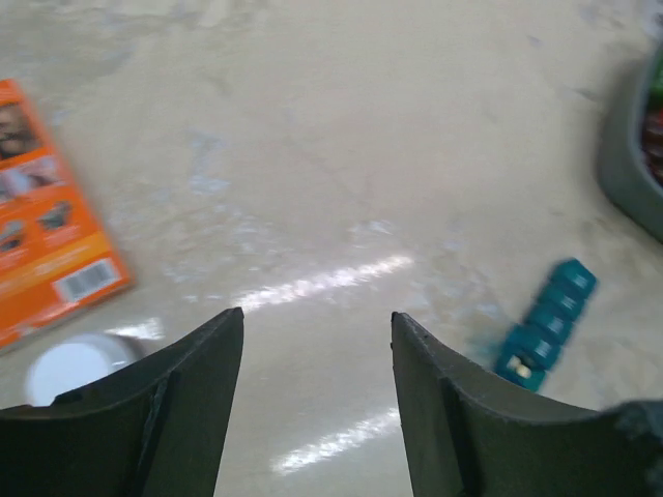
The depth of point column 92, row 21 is 34 centimetres.
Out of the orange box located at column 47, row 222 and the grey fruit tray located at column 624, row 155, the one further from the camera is the grey fruit tray.
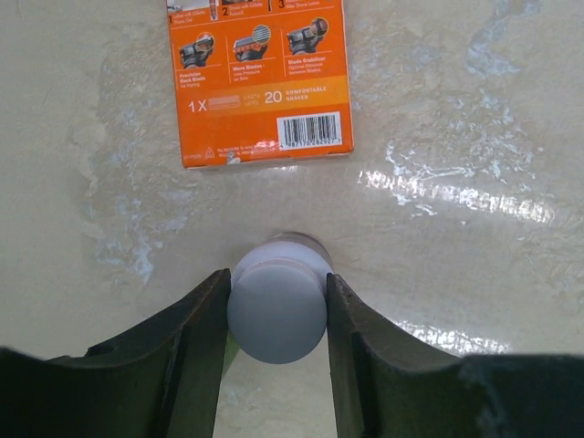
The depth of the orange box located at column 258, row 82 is 20 centimetres.
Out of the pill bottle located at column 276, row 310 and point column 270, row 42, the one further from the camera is point column 270, row 42.
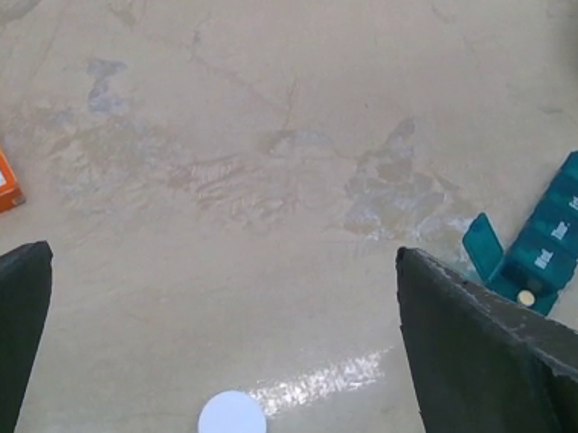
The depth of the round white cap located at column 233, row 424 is 34 centimetres.
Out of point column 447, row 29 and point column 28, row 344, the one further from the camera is point column 447, row 29.
